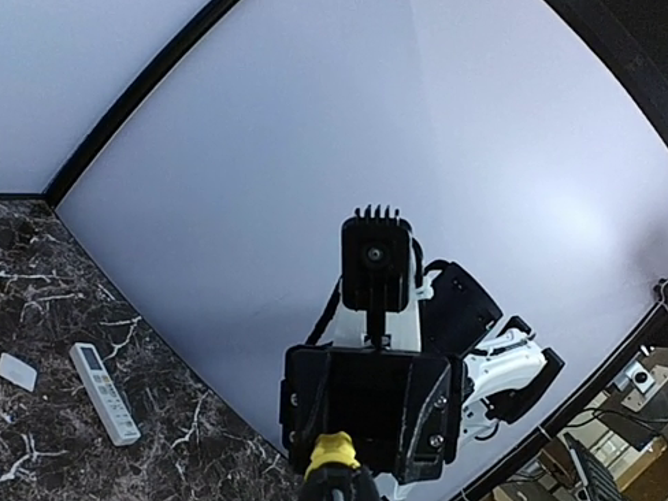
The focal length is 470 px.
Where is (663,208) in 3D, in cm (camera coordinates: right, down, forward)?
(64.4, -7.7, 76.2)

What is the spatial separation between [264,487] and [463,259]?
505mm

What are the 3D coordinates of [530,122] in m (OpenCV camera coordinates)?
(0.353, -0.227, 0.772)

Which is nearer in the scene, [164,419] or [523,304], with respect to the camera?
[164,419]

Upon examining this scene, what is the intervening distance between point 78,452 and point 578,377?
0.84m

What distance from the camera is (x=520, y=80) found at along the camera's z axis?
76.7 cm

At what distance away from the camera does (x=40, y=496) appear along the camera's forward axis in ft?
1.15

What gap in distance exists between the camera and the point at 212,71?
31.89 inches

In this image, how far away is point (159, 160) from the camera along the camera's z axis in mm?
829

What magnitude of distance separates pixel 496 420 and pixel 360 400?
0.39 m

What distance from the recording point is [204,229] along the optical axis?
82.9cm

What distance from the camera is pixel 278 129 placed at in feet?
2.65

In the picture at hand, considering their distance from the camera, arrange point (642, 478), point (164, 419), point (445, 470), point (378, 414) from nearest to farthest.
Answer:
point (378, 414)
point (164, 419)
point (445, 470)
point (642, 478)

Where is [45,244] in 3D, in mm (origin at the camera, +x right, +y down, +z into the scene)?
(-475, -7, 675)

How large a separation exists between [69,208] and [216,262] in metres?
0.34

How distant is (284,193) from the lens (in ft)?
2.67

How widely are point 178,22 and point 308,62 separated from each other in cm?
25.4

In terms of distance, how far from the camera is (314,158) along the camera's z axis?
0.81 metres

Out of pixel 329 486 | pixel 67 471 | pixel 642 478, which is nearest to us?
pixel 329 486

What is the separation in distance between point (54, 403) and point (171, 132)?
54.1cm

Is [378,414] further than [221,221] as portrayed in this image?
No

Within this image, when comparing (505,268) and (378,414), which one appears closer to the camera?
(378,414)

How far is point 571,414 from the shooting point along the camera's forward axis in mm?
803
